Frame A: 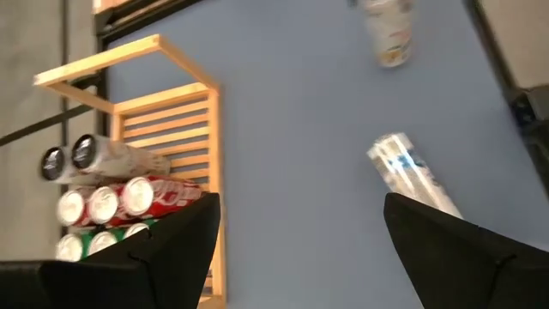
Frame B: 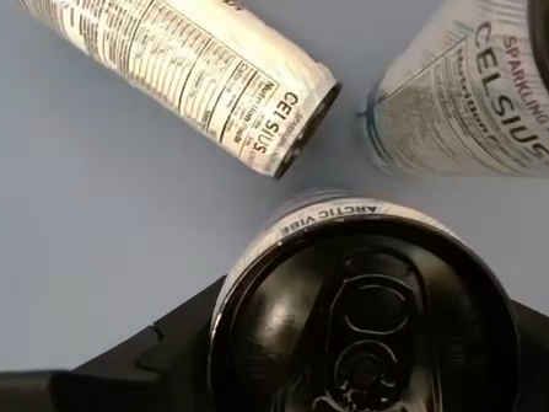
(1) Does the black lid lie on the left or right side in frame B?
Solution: right
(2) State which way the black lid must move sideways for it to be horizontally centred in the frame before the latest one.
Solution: right
